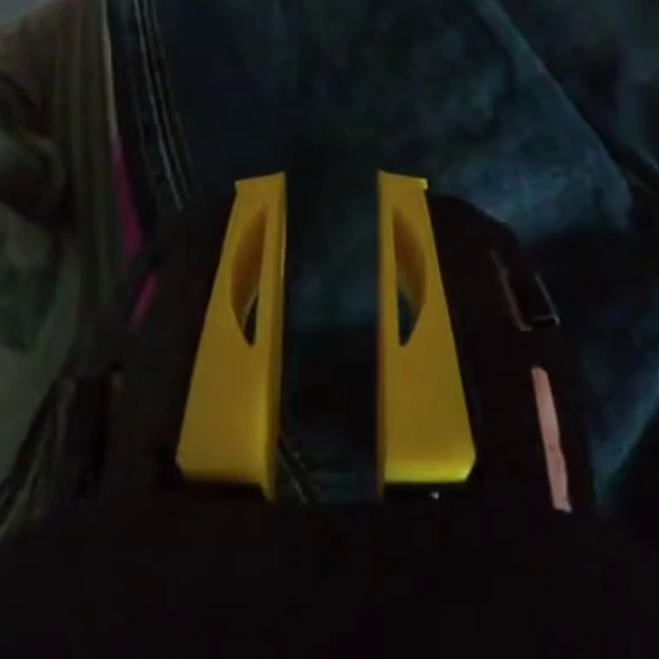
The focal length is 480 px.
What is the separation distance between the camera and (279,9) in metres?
0.275

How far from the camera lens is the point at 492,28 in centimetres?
25.8

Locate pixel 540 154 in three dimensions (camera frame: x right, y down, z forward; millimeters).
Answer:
(116, -89, 236)

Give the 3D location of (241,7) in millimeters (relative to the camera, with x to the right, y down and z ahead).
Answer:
(-63, -216, 276)

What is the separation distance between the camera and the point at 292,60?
0.860 feet

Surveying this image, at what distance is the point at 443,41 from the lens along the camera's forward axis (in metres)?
0.256

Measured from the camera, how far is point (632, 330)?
20.5 cm

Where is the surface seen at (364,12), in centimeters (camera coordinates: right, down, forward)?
(2.4, -20.3, 26.7)

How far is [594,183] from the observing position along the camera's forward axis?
0.766 feet

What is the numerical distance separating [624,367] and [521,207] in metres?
0.094

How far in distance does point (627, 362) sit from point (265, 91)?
0.797 feet

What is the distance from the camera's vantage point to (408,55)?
0.837 feet

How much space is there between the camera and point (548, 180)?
0.764 ft

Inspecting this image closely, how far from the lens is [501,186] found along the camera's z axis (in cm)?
23.2
